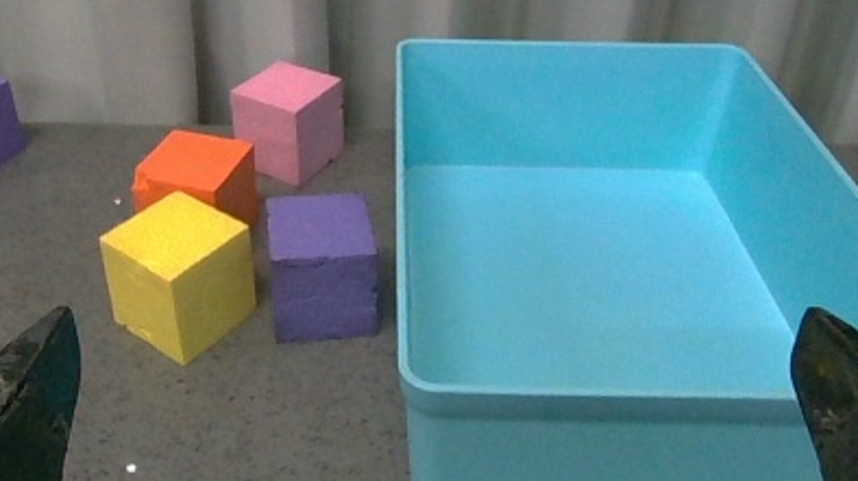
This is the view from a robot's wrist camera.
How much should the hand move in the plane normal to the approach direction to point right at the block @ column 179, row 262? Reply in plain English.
Aligning the claw with the block @ column 179, row 262 in gripper coordinates takes 9.7 centimetres left and 21.5 centimetres down.

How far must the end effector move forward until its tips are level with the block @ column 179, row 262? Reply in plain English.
Depth-wise, along the approach, the block @ column 179, row 262 lies in front of the fingers by 28.4 centimetres.

